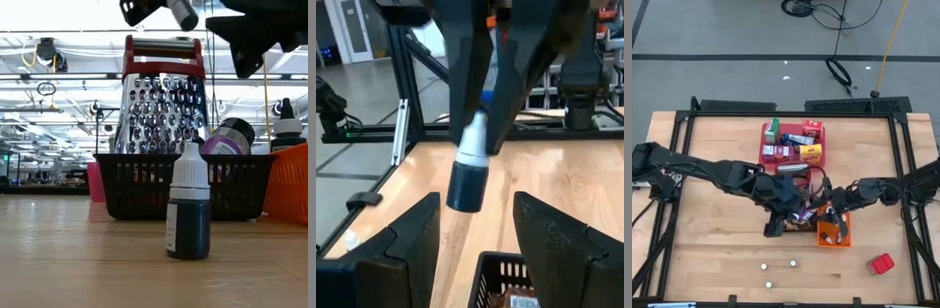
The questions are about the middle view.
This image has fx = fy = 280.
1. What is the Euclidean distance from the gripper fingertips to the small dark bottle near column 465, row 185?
Close to 26 millimeters.
